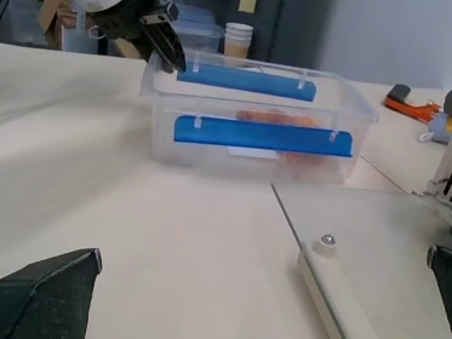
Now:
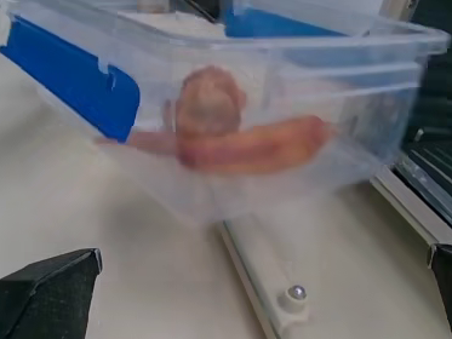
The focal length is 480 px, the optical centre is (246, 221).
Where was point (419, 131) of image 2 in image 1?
out of view
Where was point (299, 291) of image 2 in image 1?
out of view
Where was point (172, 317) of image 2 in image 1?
out of view
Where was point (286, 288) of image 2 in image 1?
out of view
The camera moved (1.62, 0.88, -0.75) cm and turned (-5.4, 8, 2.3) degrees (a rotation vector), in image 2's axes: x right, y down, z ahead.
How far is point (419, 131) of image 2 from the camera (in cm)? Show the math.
Same point in image 1: out of view, so can't triangulate
Depth ≈ 42.8 cm
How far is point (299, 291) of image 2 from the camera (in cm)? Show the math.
Same point in image 1: out of view, so can't triangulate
Depth ≈ 24.0 cm
